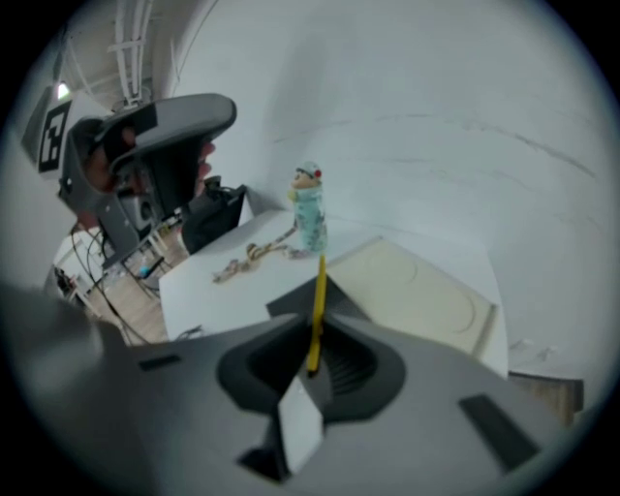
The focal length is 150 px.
(1) Tell me which of the spot at pixel x=306, y=196 and the spot at pixel x=384, y=310 sits nearer to the lens. Format: JSON
Solution: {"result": "spot at pixel x=384, y=310"}
(2) Tell me which of the spot at pixel x=277, y=259 and the spot at pixel x=296, y=166 sits nearer to the lens. Format: JSON
Solution: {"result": "spot at pixel x=277, y=259"}
(3) Tell me which of the spot at pixel x=421, y=286 and the spot at pixel x=303, y=229 sits nearer to the lens. Format: JSON
Solution: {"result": "spot at pixel x=421, y=286"}
(4) Is the spot at pixel x=385, y=122 more distant from the camera than 10 centimeters? Format: JSON
Solution: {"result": true}
(5) Give the 3D distance separating the spot at pixel x=384, y=310 and the spot at pixel x=296, y=166. Answer in cm. Format: JSON
Solution: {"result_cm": 53.3}
(6) Find the distance between the spot at pixel x=303, y=229 and the spot at pixel x=277, y=259. Answer in cm. Format: JSON
Solution: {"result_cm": 11.3}
